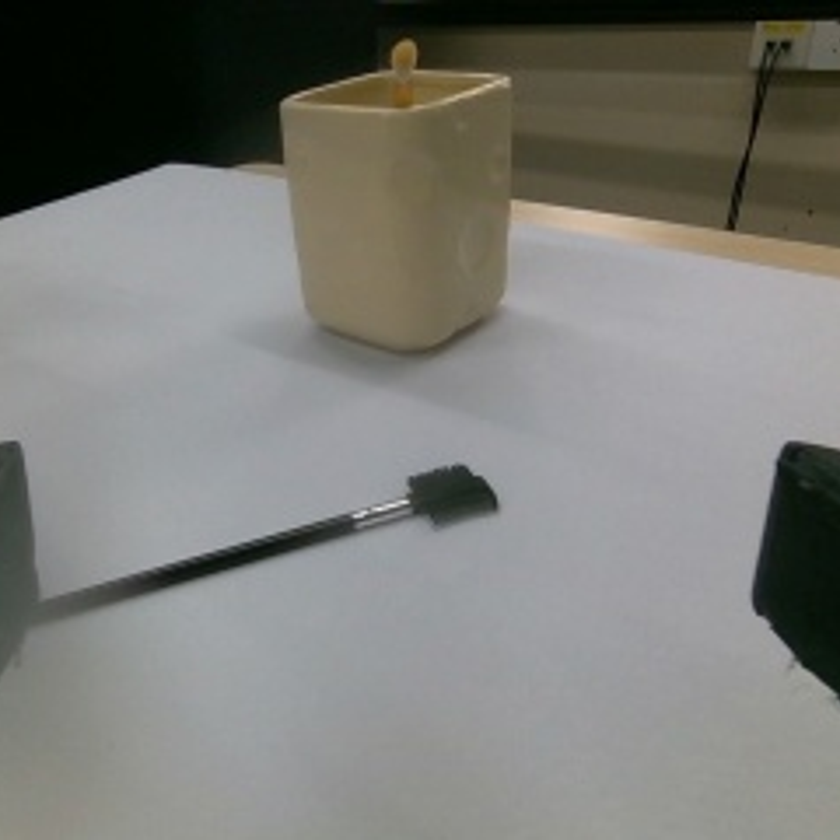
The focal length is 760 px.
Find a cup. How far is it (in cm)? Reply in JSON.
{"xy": [400, 169], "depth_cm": 30.3}
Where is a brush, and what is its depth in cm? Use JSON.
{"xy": [453, 495], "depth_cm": 26.3}
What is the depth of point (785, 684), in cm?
18.9
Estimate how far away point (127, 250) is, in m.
0.524
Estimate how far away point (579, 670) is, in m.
0.200
